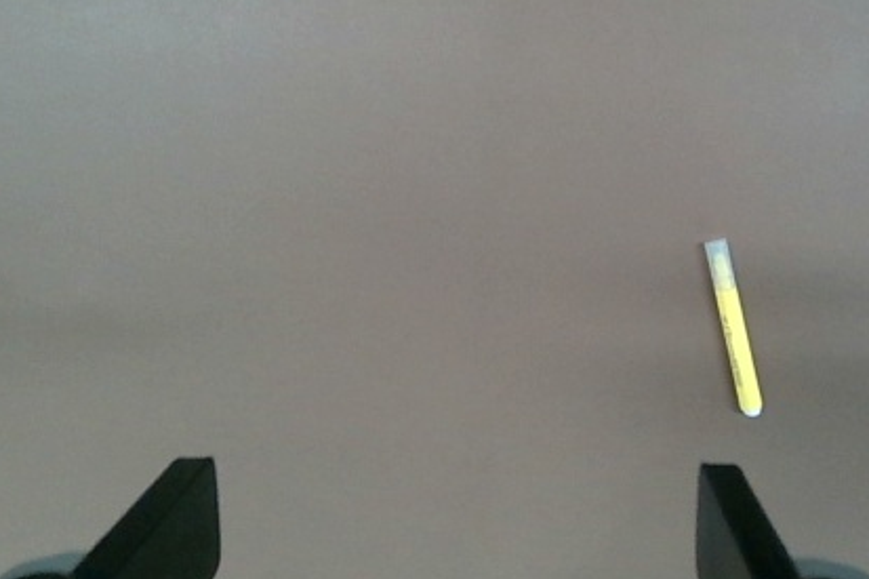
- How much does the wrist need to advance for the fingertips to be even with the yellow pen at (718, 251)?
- about 40.7 cm
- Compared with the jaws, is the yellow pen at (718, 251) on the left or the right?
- right
